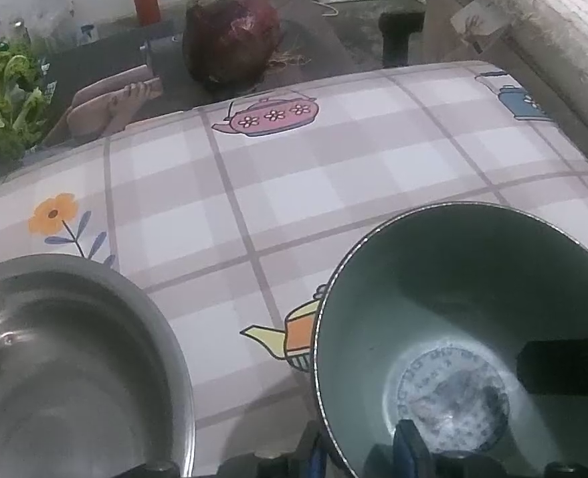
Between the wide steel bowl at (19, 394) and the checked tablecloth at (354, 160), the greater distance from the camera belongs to the checked tablecloth.
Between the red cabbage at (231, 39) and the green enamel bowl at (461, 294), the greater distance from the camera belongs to the red cabbage.
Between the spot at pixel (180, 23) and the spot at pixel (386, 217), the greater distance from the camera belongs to the spot at pixel (180, 23).
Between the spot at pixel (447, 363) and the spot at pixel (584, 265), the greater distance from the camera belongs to the spot at pixel (447, 363).
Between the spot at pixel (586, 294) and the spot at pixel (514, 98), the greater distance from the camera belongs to the spot at pixel (514, 98).
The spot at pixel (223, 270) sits 10.1 inches from the camera.
